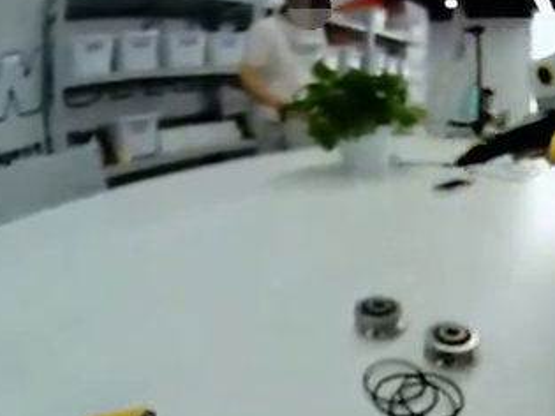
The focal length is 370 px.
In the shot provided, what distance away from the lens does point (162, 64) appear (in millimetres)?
2200

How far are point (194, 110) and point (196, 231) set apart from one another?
253.3cm

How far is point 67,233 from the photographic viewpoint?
2.212 ft

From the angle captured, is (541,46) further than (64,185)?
Yes

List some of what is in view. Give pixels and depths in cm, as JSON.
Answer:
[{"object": "wheels", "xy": [379, 318], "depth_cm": 28.1}]

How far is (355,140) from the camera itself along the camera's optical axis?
0.94 meters

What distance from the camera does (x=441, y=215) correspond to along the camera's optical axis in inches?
22.55

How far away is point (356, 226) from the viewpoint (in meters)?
0.56

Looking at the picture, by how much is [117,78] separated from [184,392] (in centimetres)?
212.9

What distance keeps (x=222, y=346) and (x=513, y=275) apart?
314mm

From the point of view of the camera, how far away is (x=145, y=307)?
371 millimetres

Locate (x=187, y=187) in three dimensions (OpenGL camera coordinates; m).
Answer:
(-0.240, 0.055, -0.975)

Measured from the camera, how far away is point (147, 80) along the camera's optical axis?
222.0 cm

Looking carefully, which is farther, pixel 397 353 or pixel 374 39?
pixel 374 39

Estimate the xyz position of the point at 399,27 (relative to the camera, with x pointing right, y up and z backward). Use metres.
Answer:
(1.389, 2.280, -4.096)

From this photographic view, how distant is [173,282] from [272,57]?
1.43 meters

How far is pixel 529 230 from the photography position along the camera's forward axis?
1.547 feet
